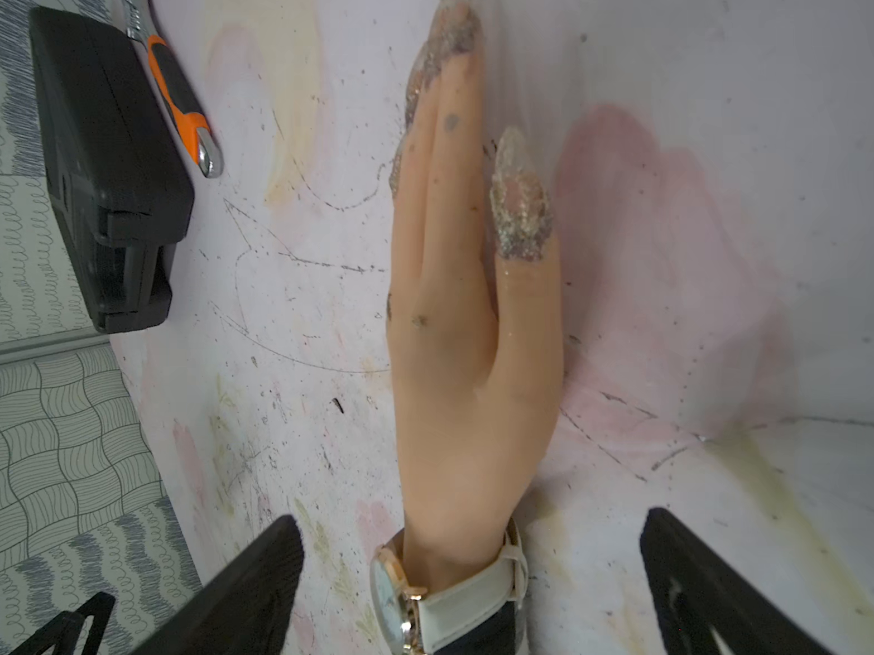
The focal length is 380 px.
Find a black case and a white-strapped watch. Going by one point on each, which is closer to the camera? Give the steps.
Black case: pixel (121, 191), depth: about 28.7 cm
White-strapped watch: pixel (426, 621), depth: about 12.1 cm
Compare the depths: 12.1 < 28.7
Closer: white-strapped watch
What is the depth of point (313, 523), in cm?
30.8
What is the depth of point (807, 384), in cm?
9.6
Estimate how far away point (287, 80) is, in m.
0.21
